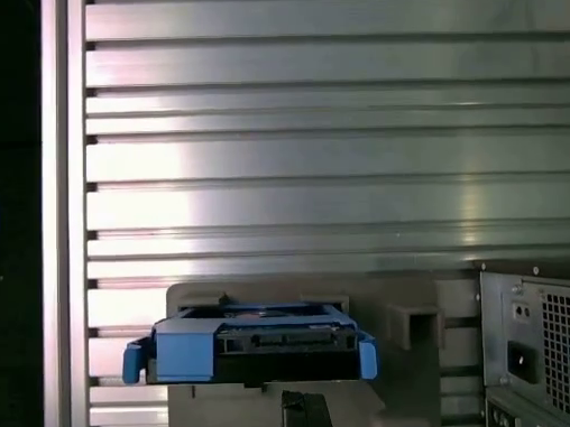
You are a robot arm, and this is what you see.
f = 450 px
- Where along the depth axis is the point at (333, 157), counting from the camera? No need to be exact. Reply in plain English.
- The point at (333, 157) appears at a camera distance of 37 cm.
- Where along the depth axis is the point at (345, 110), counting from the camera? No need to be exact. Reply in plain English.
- The point at (345, 110) appears at a camera distance of 38 cm.
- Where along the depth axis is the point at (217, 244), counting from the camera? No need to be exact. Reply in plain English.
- The point at (217, 244) appears at a camera distance of 36 cm.
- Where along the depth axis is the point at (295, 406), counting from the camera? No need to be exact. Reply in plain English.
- The point at (295, 406) appears at a camera distance of 14 cm.
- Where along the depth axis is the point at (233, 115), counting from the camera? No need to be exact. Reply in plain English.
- The point at (233, 115) appears at a camera distance of 37 cm.
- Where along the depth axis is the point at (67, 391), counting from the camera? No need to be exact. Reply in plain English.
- The point at (67, 391) appears at a camera distance of 35 cm.
